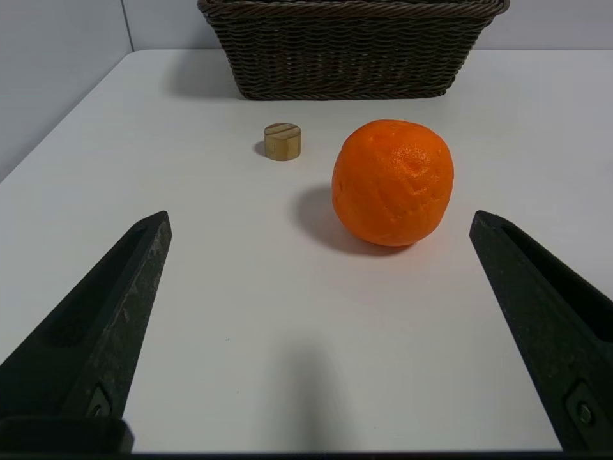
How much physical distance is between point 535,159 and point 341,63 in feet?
0.66

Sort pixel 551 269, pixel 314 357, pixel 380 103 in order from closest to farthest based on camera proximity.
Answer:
pixel 551 269, pixel 314 357, pixel 380 103

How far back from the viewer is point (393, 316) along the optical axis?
23.3 cm

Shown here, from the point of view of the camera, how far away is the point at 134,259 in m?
0.09

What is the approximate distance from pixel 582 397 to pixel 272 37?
38.1 cm

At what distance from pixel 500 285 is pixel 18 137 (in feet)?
1.34

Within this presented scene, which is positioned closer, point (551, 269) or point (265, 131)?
point (551, 269)

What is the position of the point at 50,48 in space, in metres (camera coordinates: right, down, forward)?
(-0.258, -0.182, 0.395)

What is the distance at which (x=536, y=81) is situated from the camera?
0.49 metres

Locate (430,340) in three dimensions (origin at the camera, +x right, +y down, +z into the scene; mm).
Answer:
(66, 59, 222)

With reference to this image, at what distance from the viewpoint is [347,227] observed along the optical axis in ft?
0.86

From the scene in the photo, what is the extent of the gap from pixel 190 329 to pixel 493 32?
1.884 feet

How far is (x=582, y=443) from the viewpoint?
0.08 m

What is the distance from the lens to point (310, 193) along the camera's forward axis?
1.055ft

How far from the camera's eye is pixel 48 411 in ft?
0.19

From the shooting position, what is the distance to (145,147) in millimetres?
372

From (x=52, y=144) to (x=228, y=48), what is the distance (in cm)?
19.1

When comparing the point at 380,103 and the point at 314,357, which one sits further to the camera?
the point at 380,103

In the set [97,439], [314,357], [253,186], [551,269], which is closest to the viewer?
[97,439]

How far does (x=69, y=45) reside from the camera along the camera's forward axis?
430 millimetres

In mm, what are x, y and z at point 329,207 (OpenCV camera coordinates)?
(16, -17, 309)

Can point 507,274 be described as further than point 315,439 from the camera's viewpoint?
No
